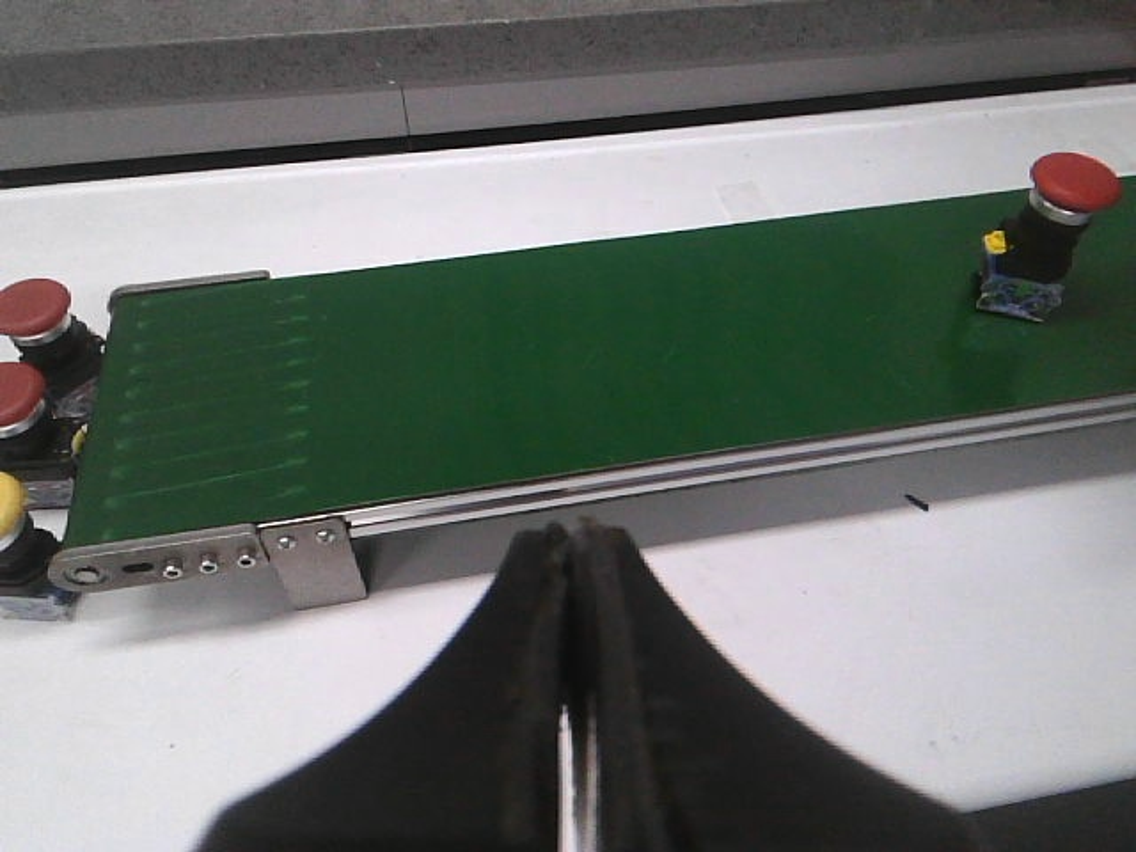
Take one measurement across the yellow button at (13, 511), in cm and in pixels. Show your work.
Physical size ≈ 2.2 cm
Endpoints: (13, 478), (13, 531)
Apparent size = 531 - 478 = 53 px
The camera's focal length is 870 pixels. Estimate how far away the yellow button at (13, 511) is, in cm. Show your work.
Distance from the camera = focal length · physical size / apparent size = 870 · 2.2 / 53 = 36.1 cm
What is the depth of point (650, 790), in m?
0.065
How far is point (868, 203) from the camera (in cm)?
60.3
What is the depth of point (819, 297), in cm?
44.1
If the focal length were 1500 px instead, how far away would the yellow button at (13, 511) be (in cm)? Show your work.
Distance from the camera = focal length · physical size / apparent size = 1500 · 2.2 / 53 = 62.3 cm
